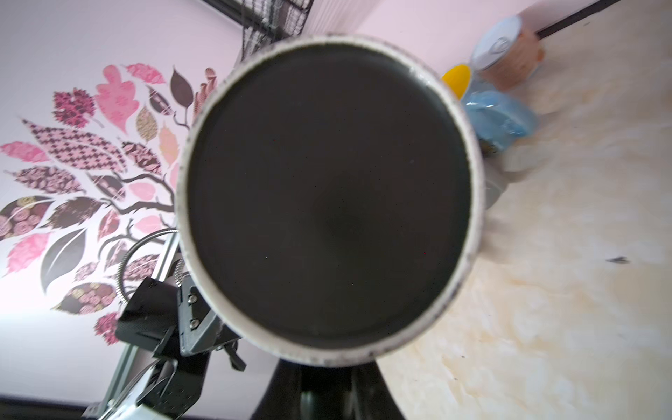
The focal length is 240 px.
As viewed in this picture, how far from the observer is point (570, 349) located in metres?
0.22

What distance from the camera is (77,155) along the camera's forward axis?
55.7 cm

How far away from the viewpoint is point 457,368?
0.974 feet

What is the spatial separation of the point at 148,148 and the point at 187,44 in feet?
0.89

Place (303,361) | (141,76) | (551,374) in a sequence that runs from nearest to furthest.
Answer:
(303,361)
(551,374)
(141,76)

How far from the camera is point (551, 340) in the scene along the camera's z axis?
0.23 metres

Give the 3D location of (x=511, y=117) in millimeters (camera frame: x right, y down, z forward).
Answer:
(214, -88, 271)

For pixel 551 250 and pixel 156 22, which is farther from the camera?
pixel 156 22

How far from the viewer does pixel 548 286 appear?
0.807ft

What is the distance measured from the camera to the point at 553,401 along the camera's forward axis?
214 mm

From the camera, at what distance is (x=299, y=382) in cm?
6.2

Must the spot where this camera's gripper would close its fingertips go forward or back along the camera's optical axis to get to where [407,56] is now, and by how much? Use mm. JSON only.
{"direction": "back", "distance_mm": 33}

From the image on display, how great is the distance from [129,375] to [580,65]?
104.4 centimetres

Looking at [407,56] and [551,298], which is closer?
[407,56]

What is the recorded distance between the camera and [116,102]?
0.57m

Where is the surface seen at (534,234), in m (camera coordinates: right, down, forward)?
(0.242, 0.038, 0.273)

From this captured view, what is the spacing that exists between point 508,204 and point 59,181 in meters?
0.90

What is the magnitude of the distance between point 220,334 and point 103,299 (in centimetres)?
60.1

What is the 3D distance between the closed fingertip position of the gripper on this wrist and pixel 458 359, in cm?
30.0

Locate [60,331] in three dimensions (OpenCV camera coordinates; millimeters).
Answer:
(-642, 300, 567)

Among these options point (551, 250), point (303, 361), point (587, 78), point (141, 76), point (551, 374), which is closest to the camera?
point (303, 361)

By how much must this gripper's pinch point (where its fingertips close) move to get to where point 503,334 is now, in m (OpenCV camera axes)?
(0.201, 0.092, 0.172)

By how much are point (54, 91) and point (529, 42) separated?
3.062 feet

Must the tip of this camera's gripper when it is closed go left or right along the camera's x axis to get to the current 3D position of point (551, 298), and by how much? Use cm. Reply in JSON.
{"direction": "right", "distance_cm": 23.1}

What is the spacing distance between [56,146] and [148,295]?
1.773ft

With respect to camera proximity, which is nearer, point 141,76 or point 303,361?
point 303,361

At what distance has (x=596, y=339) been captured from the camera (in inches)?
8.06
